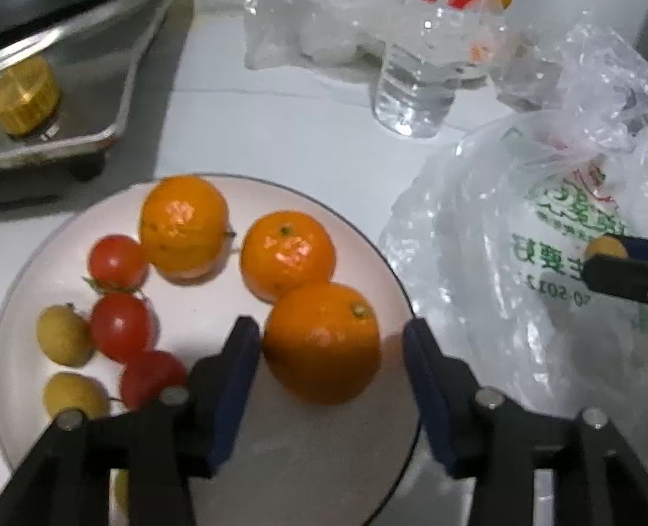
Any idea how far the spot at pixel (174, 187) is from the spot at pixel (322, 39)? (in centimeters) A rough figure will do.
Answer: around 25 cm
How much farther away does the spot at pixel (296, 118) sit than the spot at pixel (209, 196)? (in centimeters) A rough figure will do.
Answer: around 12 cm
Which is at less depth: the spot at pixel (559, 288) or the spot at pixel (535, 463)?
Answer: the spot at pixel (535, 463)
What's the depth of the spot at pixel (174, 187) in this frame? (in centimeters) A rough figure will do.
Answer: around 14 cm
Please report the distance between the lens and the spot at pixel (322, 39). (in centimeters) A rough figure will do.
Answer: around 30 cm
